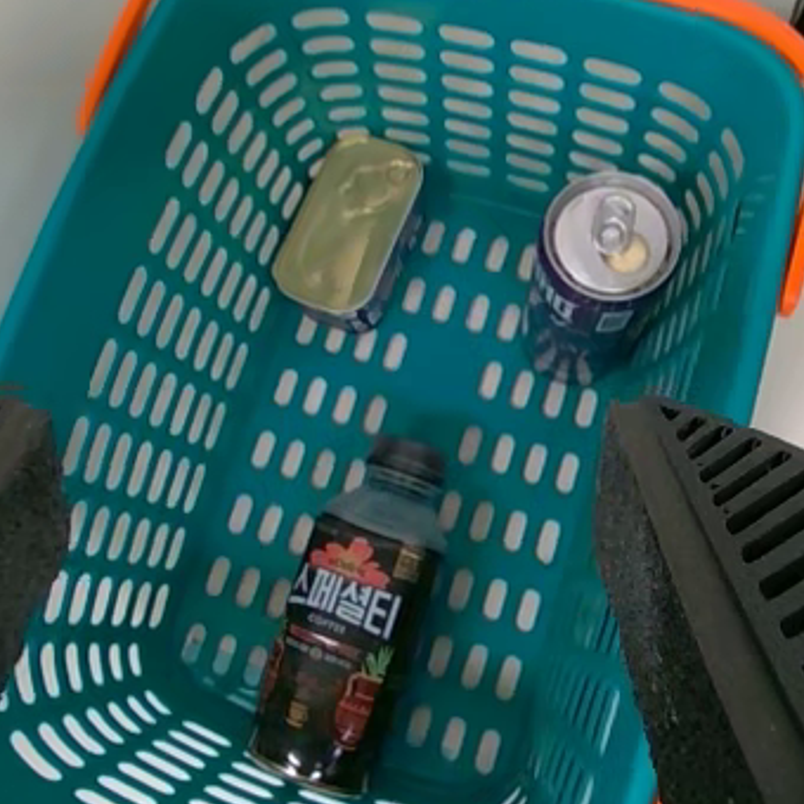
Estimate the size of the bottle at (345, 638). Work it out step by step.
Physical size ≈ 15.9 cm
Opposite edges: (299, 780), (409, 443)
Size in pixels = √((409 - 299)² + (780 - 443)²) = 354 px
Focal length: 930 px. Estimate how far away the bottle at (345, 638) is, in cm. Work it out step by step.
Depth = focal length · physical size / size in pixels = 930 · 15.9 / 354 = 41.8 cm
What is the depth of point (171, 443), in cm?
45.2
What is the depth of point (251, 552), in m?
0.502
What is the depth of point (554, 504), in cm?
49.0
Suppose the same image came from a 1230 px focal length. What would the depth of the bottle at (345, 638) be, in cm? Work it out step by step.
Depth = focal length · physical size / size in pixels = 1230 · 15.9 / 354 = 55.2 cm
